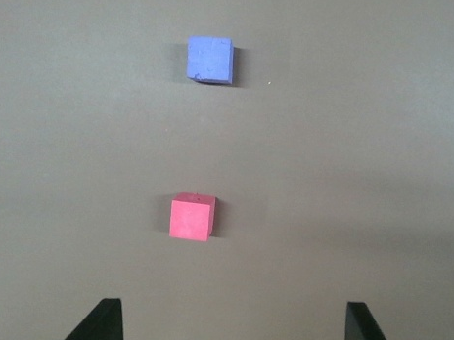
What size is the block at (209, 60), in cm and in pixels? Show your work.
Actual size ≈ 6.3 cm
Edge pixels: (209, 82), (211, 37)
Apparent size = sqrt((211 - 209)^2 + (82 - 37)^2) = 45 px
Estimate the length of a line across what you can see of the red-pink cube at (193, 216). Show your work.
Actual size ≈ 6.4 cm
Edge pixels: (171, 214), (212, 219)
Apparent size = sqrt((212 - 171)^2 + (219 - 214)^2) = 41 px
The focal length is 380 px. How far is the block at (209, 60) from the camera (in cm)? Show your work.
Depth = focal length * actual size / apparent size = 380 * 6.3 / 45 = 53.2 cm
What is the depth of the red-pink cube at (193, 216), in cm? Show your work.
Depth = focal length * actual size / apparent size = 380 * 6.4 / 41 = 59.3 cm
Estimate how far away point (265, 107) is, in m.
0.615
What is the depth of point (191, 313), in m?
0.677
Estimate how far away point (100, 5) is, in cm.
59.4
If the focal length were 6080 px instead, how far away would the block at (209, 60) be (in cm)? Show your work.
Depth = focal length * actual size / apparent size = 6080 * 6.3 / 45 = 851.2 cm
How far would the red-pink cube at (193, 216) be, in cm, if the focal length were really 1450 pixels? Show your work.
Depth = focal length * actual size / apparent size = 1450 * 6.4 / 41 = 226.3 cm
